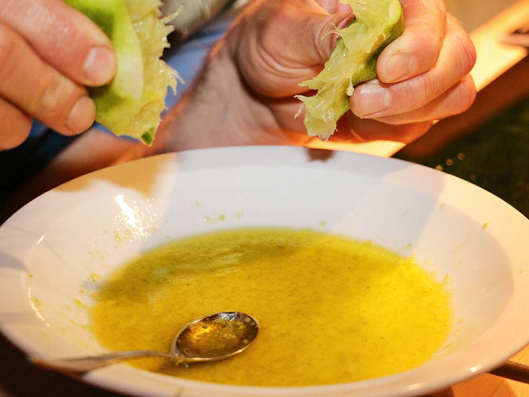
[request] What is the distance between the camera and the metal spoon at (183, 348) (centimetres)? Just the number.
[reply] 38.7
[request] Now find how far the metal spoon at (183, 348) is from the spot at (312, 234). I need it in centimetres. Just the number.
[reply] 11.7
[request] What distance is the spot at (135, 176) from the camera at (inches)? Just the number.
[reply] 18.8
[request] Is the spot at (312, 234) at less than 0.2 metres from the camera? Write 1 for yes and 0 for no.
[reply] 0
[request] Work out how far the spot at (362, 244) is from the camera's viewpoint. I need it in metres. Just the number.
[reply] 0.472
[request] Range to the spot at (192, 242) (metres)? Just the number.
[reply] 0.473
